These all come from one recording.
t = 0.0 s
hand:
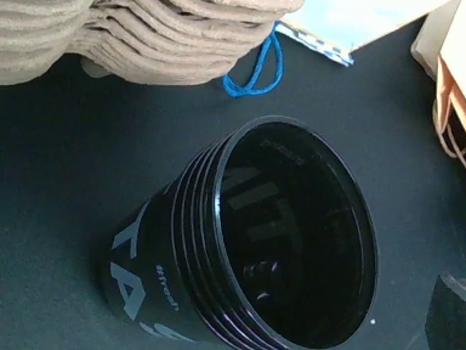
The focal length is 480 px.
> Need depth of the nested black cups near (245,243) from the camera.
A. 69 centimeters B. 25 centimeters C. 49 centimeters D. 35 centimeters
B
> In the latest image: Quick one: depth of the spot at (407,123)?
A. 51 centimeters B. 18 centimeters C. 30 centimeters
A
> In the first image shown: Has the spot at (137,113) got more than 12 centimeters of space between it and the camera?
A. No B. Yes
B
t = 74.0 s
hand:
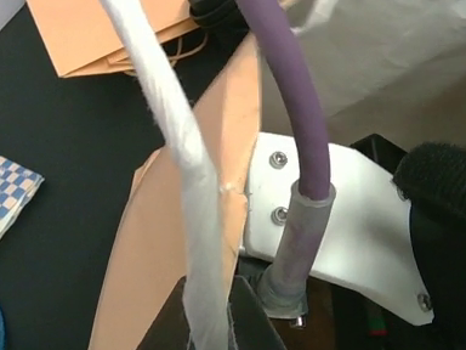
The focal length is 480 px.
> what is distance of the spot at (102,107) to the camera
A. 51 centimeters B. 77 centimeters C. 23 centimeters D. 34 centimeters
A
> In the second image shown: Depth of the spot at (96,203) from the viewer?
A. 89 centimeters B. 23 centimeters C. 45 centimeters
C
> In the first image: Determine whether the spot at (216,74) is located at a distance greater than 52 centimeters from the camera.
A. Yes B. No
B
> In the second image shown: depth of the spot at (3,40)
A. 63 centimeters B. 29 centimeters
A
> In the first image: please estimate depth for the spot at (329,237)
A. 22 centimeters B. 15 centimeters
A
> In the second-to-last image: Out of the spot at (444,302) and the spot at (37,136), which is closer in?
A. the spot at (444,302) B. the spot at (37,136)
A
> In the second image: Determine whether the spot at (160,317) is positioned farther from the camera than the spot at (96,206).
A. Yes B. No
B
